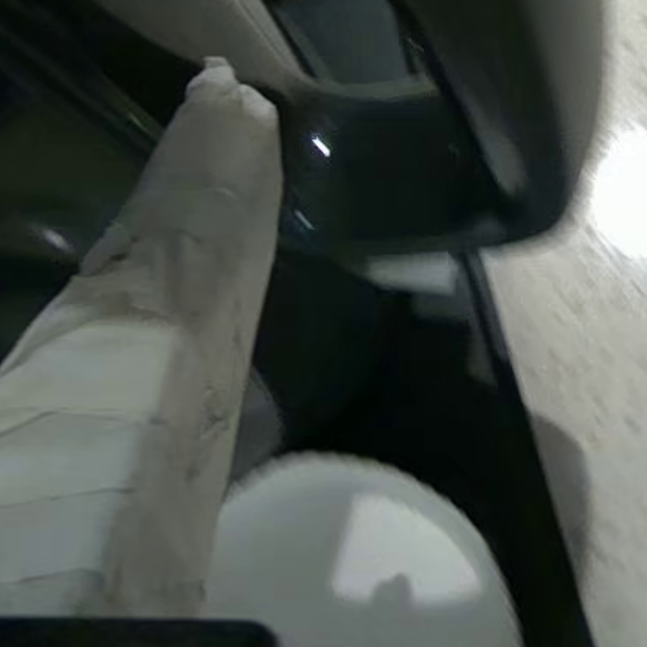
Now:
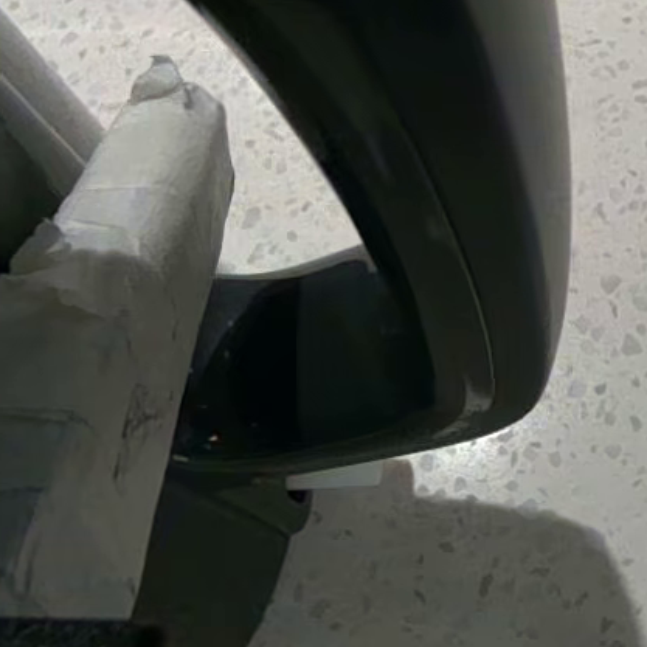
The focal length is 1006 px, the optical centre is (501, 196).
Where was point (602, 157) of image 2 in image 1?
out of view
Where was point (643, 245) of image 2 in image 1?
out of view
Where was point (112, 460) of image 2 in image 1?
on the gripper
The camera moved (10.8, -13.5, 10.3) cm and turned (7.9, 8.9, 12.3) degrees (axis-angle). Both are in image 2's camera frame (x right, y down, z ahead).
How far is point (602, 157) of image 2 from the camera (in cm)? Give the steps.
Same point in image 1: out of view, so can't triangulate
Depth ≈ 23.9 cm
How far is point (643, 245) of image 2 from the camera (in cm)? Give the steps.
Same point in image 1: out of view, so can't triangulate
Depth ≈ 22.9 cm
